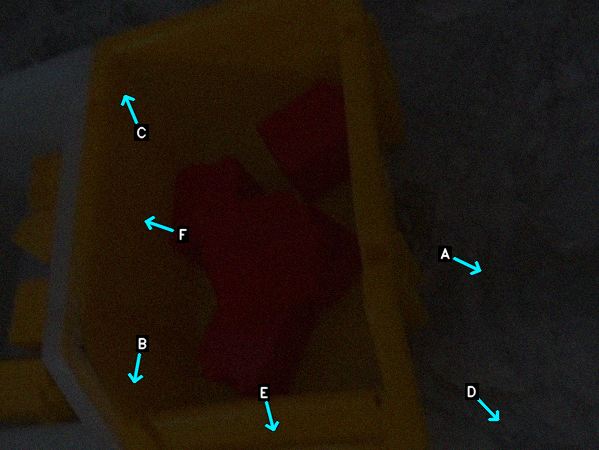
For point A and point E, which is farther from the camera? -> Point A.
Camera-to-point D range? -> About 21.7cm.
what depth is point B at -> About 22.6cm.
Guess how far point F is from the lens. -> About 25.5cm.
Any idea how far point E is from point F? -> About 10.5cm.
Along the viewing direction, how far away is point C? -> About 26.1cm.
